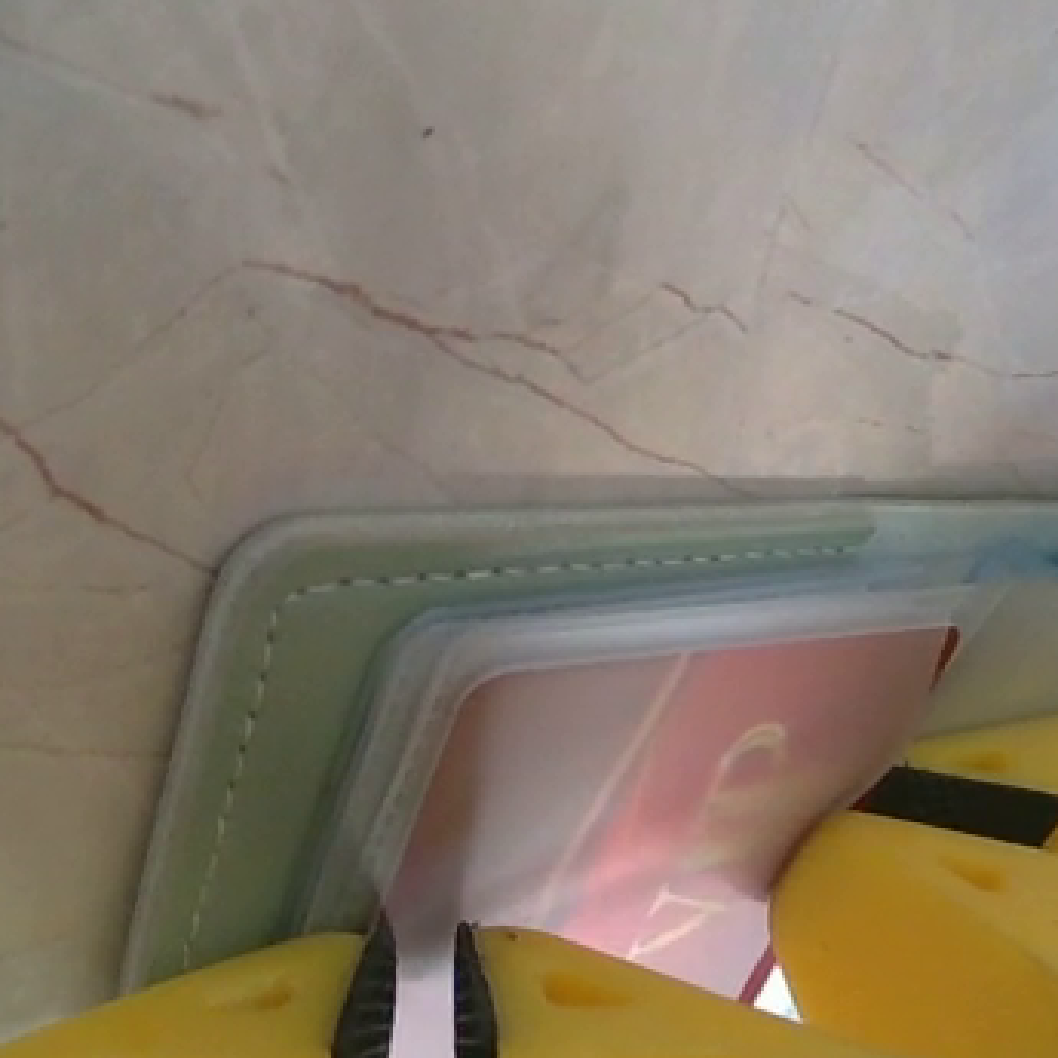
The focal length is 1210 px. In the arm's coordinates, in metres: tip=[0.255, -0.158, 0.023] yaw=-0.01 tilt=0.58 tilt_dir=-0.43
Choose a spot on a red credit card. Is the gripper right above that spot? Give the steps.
Red credit card: pixel (670, 774)
Spot straight below the gripper: (401, 965)
Error right in the image ≈ 0.025 m
Error up in the image ≈ 0.008 m
Image right, in the arm's axes = (cos(yaw), sin(yaw)) = (cos(-0.01), sin(-0.01)) = (1.000, -0.010)
Image up, in the arm's axes = (-sin(yaw), cos(yaw)) = (0.010, 1.000)
Move = error right * image right + error up * image up = 0.025 * (1.000, -0.010) + 0.008 * (0.010, 1.000) = (0.025, 0.008) m
Target = tip + move = (0.255, -0.158) + (0.025, 0.008) = (0.280, -0.150) m
Distance to move = sqrt(0.025^2 + 0.008^2) = 0.026 m
Lined up (within 0.02 m)? 0.026 >= 0.02, so no
